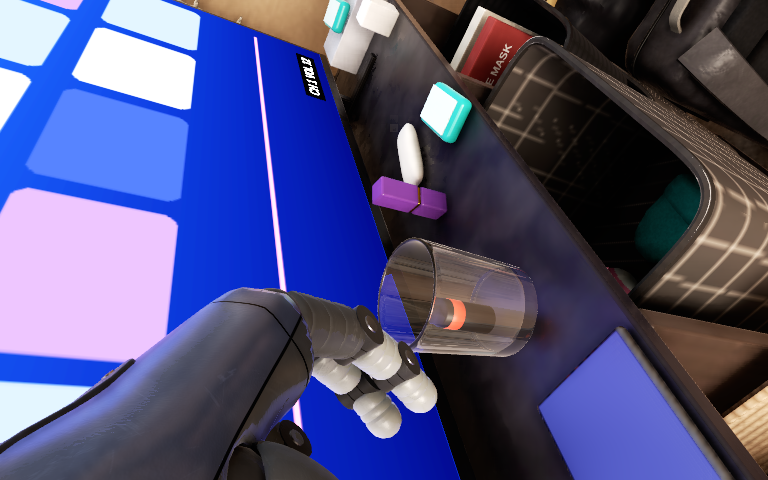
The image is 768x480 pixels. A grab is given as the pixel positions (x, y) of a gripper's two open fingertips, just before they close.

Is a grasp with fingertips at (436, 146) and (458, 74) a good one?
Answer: Yes

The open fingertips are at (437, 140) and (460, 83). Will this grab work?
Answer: Yes

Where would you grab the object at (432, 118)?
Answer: [[436, 142], [463, 82]]

